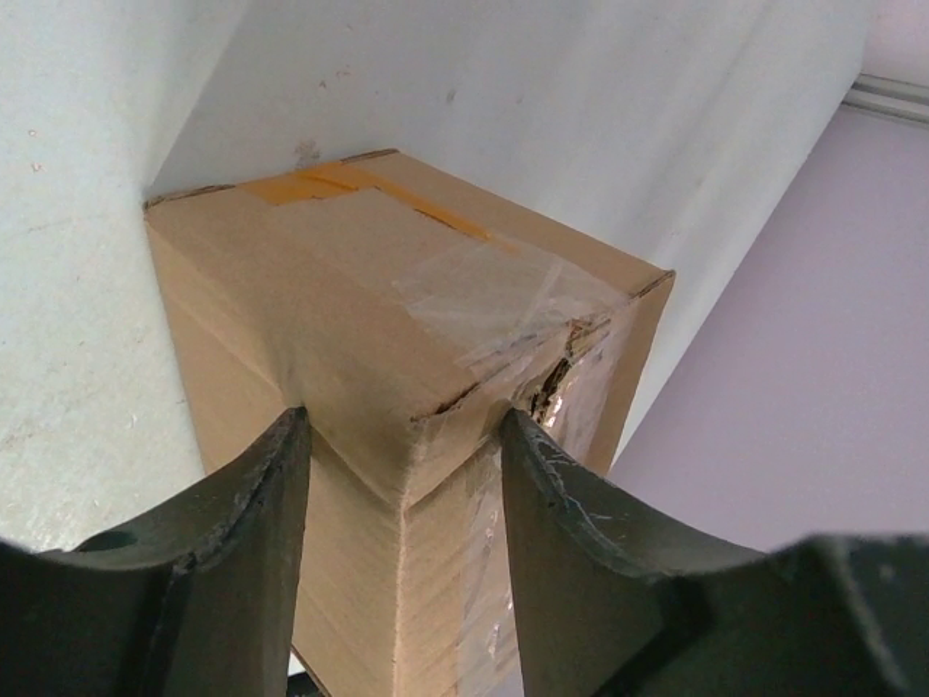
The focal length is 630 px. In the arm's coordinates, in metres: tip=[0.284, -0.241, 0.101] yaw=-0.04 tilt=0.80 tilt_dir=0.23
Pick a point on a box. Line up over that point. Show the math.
Box: at (381, 298)
Where the gripper would land: (407, 424)
Offset right in the picture ≈ 0.006 m (measured in the arm's xy plane; from this camera angle, the point appears left of the landing spot)
Offset up in the picture ≈ 0.026 m
Picture right, in the arm's axes = (cos(yaw), sin(yaw)) = (cos(-0.04), sin(-0.04)) = (0.999, -0.040)
Picture up, in the arm's axes = (-sin(yaw), cos(yaw)) = (0.040, 0.999)
Move = offset right × picture right + offset up × picture up = 0.006 × (0.999, -0.040) + 0.026 × (0.040, 0.999) = (0.007, 0.026) m
New position = tip + move = (0.284, -0.241) + (0.007, 0.026) = (0.291, -0.215) m
Distance to move = √(0.007² + 0.026²) = 0.027 m
Lined up before moving (within 0.02 m)? 0.027 ≥ 0.02, so no
